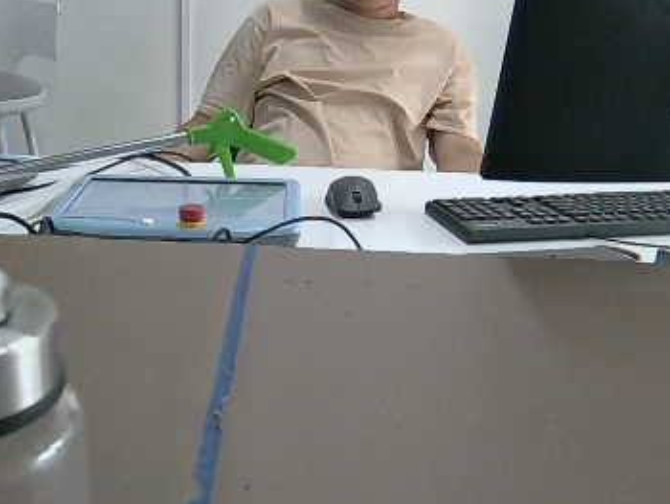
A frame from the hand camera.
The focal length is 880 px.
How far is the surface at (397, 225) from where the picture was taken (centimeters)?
114.4 cm.

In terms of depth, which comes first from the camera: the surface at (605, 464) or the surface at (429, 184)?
The surface at (605, 464).

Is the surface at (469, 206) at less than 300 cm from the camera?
Yep.

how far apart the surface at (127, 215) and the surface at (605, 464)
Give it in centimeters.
70.6 cm.

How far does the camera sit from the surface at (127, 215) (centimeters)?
102.9 cm.

